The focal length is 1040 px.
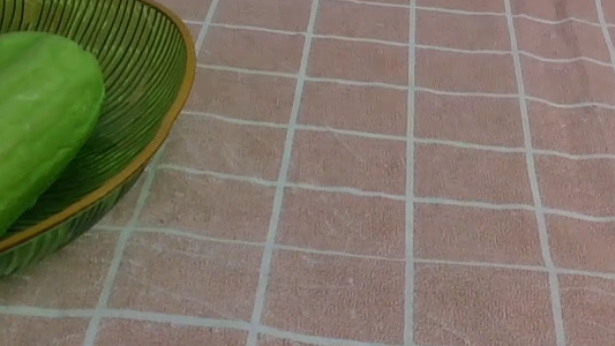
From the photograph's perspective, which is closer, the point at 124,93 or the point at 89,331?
the point at 89,331

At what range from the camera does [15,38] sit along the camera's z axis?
378 millimetres

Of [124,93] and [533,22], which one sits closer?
[124,93]

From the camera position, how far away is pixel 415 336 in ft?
1.084

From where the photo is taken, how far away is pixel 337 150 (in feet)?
1.356

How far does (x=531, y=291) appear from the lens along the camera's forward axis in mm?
352

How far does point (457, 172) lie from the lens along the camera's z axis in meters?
0.406

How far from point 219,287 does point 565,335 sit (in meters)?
0.113

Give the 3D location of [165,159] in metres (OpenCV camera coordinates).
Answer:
(-0.054, -0.005, 0.398)

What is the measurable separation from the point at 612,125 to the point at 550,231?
88mm

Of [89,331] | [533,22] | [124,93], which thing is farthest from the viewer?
[533,22]

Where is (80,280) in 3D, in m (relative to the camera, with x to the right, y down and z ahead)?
(-0.073, 0.035, 0.340)

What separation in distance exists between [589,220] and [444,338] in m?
0.092

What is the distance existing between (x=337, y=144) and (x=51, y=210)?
11.9 cm

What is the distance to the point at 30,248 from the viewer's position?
0.307 meters

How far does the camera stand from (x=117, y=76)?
0.409 metres

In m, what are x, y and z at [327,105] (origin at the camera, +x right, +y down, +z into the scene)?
(0.008, -0.028, 0.439)

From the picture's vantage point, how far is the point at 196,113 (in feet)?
1.396

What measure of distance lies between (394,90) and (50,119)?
0.536 ft

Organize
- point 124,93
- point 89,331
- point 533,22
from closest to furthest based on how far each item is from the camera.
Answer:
point 89,331 → point 124,93 → point 533,22

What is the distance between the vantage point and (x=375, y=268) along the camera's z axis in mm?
356

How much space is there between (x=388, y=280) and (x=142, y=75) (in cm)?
12.6

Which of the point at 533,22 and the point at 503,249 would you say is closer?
the point at 503,249
